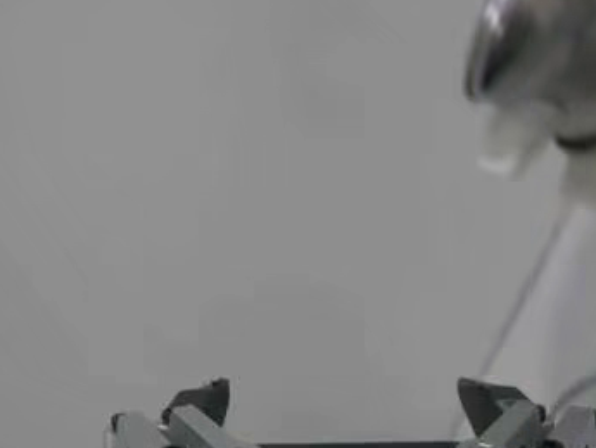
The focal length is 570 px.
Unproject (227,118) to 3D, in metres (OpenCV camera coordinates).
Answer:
(-0.082, -0.122, 0.672)

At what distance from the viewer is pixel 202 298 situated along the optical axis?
0.71 metres

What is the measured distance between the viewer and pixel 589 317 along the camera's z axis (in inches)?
20.78

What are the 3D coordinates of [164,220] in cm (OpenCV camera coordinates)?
(-16.1, -0.3, 69.5)

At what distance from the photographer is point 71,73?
674 millimetres

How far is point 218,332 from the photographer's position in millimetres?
714

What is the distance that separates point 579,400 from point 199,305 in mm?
438

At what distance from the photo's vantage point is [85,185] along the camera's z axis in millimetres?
693

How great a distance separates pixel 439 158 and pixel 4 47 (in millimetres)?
521

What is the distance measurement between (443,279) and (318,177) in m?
0.20

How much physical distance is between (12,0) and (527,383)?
2.332ft

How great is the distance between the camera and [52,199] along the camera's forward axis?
0.70 metres

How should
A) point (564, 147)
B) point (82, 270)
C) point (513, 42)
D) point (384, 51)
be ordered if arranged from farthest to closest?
point (82, 270), point (384, 51), point (513, 42), point (564, 147)

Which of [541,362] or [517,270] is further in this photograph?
[517,270]

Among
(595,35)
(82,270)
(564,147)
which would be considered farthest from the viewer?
(82,270)

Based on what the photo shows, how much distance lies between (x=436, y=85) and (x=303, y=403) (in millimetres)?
424

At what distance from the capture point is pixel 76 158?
68.9 centimetres

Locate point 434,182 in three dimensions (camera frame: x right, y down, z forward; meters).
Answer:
(0.162, -0.048, 0.671)

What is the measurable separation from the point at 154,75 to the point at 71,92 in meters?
0.10

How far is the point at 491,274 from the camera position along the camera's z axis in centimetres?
68.5

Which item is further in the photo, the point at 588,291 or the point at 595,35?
the point at 588,291

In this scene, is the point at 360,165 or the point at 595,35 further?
the point at 360,165

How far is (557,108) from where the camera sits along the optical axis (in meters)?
0.30
